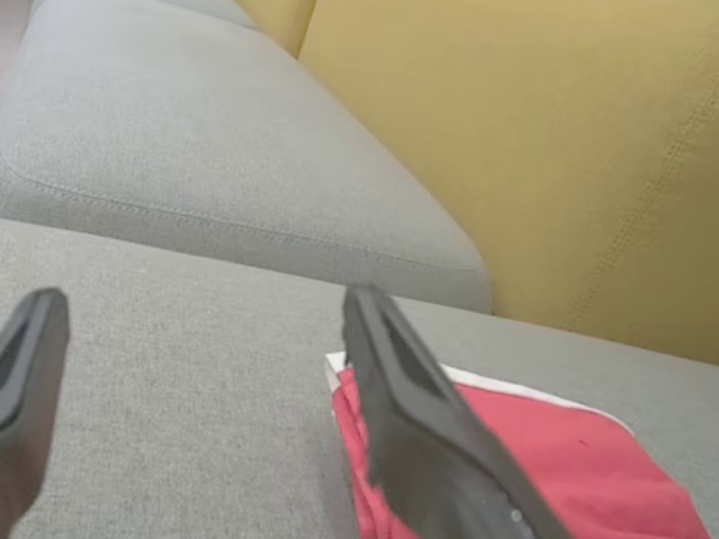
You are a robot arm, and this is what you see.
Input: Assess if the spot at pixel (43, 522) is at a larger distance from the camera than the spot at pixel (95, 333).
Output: No.
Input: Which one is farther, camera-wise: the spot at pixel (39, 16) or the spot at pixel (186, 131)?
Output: The spot at pixel (39, 16).
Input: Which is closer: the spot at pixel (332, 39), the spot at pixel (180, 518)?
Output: The spot at pixel (180, 518).
